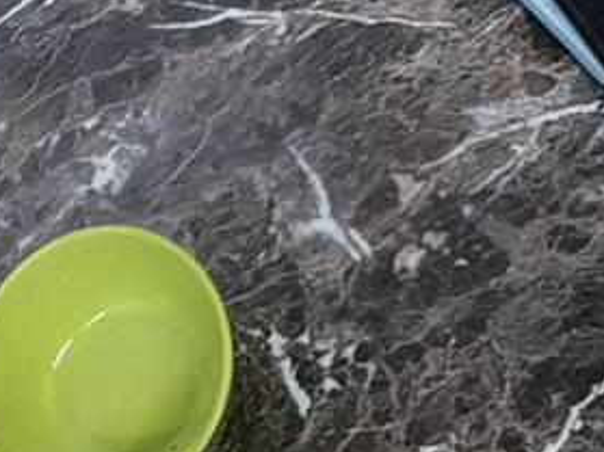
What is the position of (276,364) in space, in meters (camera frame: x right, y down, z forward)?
(-0.011, 0.058, 0.310)

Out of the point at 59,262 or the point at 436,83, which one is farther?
the point at 436,83

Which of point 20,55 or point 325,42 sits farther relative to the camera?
point 20,55

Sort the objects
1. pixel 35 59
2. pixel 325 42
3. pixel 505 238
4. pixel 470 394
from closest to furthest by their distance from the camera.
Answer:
1. pixel 470 394
2. pixel 505 238
3. pixel 325 42
4. pixel 35 59

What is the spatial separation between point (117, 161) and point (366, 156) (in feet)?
0.420

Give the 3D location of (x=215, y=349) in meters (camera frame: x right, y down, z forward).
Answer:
(-0.033, 0.047, 0.280)

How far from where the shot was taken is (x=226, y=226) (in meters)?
0.344

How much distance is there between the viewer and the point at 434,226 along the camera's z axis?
1.061 feet

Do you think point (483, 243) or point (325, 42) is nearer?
point (483, 243)

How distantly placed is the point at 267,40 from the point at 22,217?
0.525ft

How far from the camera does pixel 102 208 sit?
362 mm

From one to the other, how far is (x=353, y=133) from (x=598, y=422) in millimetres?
174

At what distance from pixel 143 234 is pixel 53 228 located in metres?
0.099

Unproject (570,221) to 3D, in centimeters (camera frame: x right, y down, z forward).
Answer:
(11.7, -0.1, 31.0)

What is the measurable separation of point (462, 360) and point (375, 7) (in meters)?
0.196

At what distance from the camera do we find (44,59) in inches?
16.49

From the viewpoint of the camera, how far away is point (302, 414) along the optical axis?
0.299 meters

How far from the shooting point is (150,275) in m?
0.303

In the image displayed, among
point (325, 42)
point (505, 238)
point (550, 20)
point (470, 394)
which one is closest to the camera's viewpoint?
point (470, 394)

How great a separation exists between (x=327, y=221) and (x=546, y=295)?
10.2 cm

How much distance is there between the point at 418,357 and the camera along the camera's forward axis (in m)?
0.299

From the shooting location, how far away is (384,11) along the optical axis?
38.3 centimetres

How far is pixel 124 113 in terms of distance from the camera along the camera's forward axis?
387 millimetres
